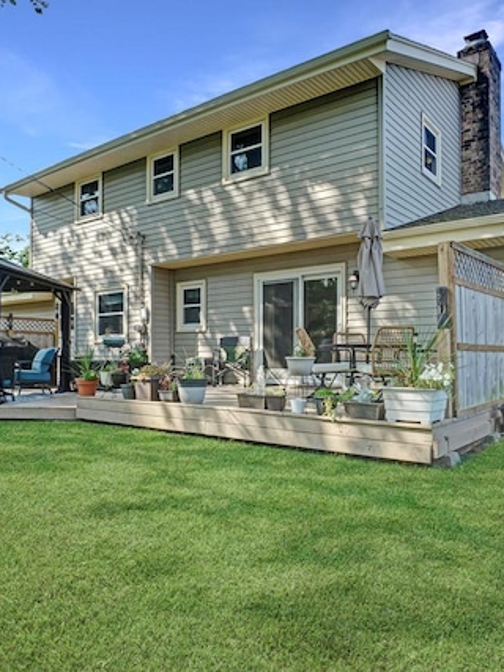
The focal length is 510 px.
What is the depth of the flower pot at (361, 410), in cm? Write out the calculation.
Opposite edges: (344, 409), (384, 412)
Actual span ≈ 36.0 cm
Span in the image = √((384 − 344)² + (412 − 409)²) = 40 px
Distance = focal length × actual span ÷ span in the image = 510 × 36.0 ÷ 40 = 459.0 cm
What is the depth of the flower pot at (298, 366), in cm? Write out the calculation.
Opposite edges: (285, 362), (314, 362)
Actual span ≈ 33.4 cm
Span in the image = 314 − 285 = 29 px
Distance = focal length × actual span ÷ span in the image = 510 × 33.4 ÷ 29 = 587.4 cm
